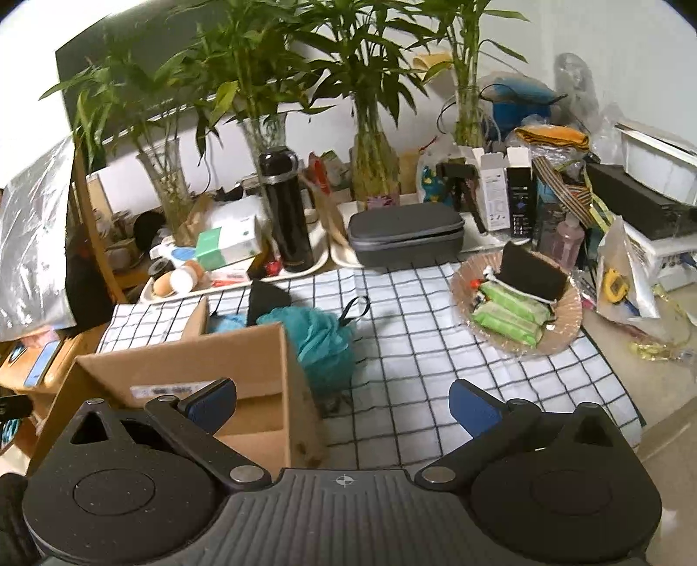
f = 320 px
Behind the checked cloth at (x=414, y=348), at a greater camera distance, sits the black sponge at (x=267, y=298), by 0.072 m.
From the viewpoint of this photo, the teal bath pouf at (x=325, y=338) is 0.379 m away.
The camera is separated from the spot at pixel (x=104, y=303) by 0.730 m.
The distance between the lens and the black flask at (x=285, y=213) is 0.560 m.
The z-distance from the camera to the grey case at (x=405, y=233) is 0.529 m.
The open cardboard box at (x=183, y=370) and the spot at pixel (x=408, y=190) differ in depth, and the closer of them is the open cardboard box at (x=183, y=370).
